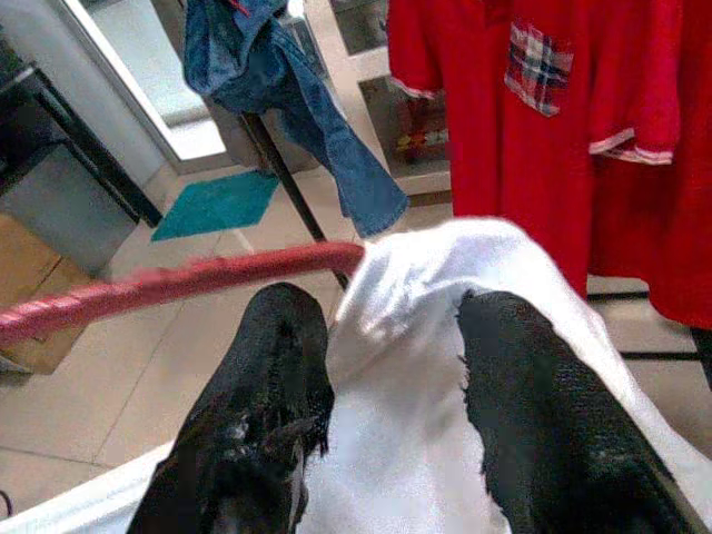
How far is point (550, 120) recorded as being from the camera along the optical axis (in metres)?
0.514

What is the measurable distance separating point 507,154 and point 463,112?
0.085 m

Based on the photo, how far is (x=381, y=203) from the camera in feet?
1.834

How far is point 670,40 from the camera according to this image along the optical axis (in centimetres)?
37.4

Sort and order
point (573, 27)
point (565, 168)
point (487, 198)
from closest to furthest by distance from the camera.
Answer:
1. point (573, 27)
2. point (565, 168)
3. point (487, 198)

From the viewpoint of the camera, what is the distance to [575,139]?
0.500 m

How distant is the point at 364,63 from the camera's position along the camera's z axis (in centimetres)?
100.1

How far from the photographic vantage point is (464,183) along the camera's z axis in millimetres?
695

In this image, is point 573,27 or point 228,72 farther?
point 228,72

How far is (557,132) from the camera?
515 mm

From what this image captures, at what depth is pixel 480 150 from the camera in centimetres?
63.5

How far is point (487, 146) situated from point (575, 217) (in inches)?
5.91

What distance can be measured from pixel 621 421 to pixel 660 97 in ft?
1.449

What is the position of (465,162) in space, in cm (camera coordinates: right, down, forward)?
(16.2, -14.9, 67.2)

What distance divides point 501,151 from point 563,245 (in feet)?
0.506

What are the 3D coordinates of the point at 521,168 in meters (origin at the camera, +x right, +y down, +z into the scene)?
(0.216, -0.124, 0.592)

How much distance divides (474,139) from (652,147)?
24.7 cm

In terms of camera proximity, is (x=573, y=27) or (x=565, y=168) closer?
(x=573, y=27)

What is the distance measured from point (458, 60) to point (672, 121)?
0.862 ft

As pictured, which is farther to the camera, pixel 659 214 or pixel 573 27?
pixel 659 214

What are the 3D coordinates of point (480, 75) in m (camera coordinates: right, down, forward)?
(0.153, -0.234, 0.560)

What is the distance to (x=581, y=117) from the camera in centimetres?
47.7

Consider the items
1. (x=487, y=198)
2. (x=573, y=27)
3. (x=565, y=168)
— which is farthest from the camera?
(x=487, y=198)
